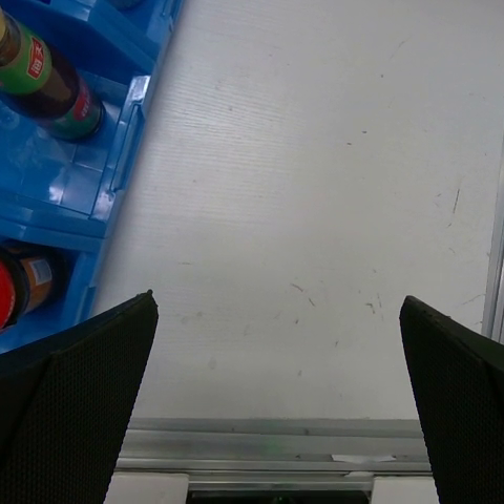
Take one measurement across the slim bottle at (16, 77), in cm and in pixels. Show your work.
Actual size ≈ 4.4 cm
Edge pixels: (1, 97), (46, 42)
Apparent size = √((46 - 1)² + (97 - 42)²) = 71 px
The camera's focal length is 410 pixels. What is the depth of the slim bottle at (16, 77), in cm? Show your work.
Depth = focal length × actual size / apparent size = 410 × 4.4 / 71 = 25.4 cm
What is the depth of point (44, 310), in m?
0.370
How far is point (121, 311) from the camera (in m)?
0.124
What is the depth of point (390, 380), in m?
0.466
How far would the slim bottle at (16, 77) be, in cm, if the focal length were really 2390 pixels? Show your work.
Depth = focal length × actual size / apparent size = 2390 × 4.4 / 71 = 148.1 cm
